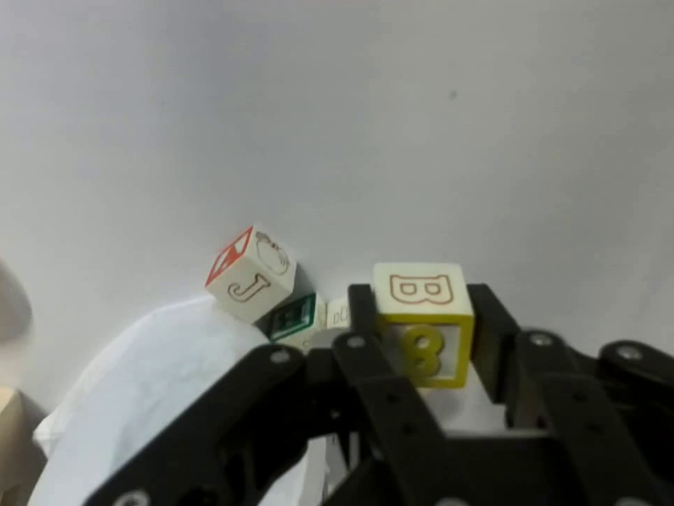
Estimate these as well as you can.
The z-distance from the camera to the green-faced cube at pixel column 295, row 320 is 26.3 cm.
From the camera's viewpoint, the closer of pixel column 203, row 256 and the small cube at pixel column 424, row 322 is the small cube at pixel column 424, row 322.
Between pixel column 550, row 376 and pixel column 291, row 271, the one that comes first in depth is pixel column 550, row 376.
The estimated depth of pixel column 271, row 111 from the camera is 22.6 cm.
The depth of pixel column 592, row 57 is 21.0 cm.
